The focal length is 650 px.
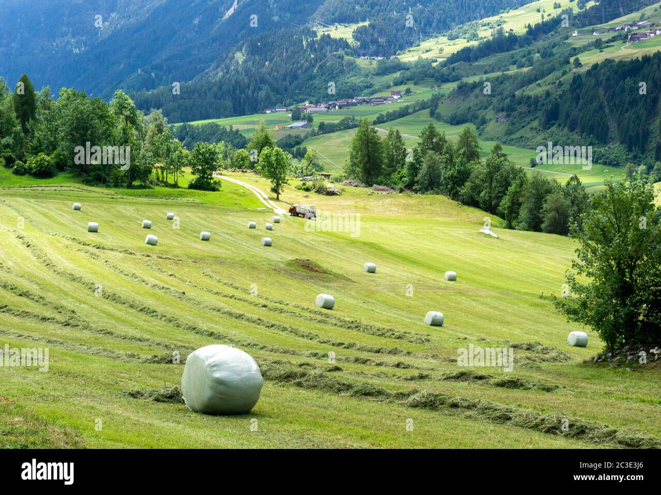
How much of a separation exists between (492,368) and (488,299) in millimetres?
25666

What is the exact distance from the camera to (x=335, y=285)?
58468 millimetres

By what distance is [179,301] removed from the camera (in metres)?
47.2

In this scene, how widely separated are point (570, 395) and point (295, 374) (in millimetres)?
11807

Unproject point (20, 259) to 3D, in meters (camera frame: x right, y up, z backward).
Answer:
(-25.72, -0.97, -54.20)

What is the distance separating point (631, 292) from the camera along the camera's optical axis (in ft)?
115

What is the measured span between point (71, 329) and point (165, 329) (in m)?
5.33

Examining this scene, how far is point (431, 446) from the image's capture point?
19179 millimetres

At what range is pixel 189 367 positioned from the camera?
22.0 metres

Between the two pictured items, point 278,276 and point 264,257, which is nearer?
point 278,276

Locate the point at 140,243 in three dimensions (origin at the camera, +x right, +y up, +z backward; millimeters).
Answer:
(-20538, 419, -70557)

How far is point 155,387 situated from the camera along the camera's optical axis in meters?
25.3

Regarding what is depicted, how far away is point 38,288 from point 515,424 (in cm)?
3638

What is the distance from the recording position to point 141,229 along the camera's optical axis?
262 ft

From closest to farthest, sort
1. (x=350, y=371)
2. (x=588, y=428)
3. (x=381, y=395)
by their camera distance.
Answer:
(x=588, y=428), (x=381, y=395), (x=350, y=371)

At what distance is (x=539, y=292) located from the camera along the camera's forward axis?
66753mm

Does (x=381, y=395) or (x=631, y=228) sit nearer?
(x=381, y=395)

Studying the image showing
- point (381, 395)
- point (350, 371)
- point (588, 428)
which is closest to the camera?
point (588, 428)

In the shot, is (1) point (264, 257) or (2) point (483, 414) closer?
(2) point (483, 414)

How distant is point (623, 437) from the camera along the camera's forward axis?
2061 cm

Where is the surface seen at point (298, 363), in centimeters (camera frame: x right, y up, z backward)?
(-156, -573, -3219)

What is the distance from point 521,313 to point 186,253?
33178mm
